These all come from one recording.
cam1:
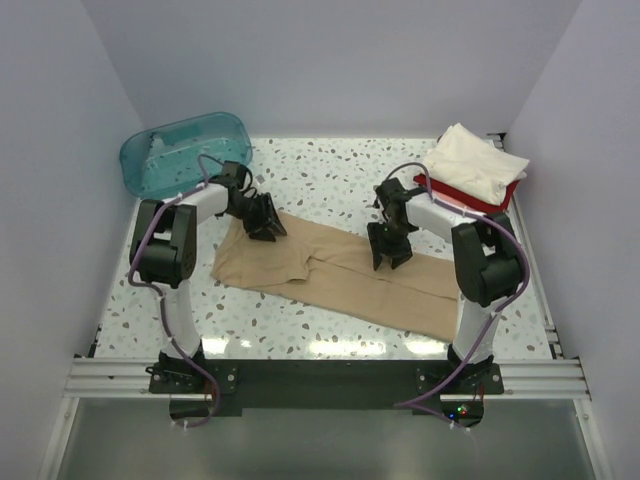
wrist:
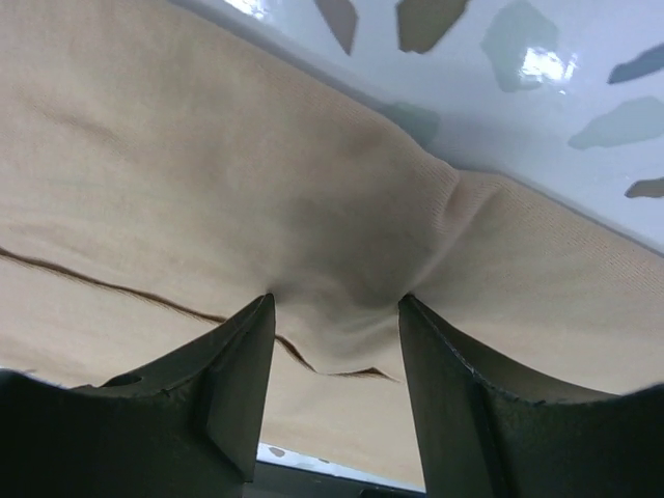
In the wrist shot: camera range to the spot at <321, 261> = 13.5cm
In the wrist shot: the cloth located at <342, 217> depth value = 12.1cm
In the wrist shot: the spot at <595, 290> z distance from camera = 12.6cm
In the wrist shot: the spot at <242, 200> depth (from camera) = 12.2cm
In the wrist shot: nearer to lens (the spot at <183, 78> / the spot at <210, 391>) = The spot at <210, 391>
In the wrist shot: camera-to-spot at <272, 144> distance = 10.7cm
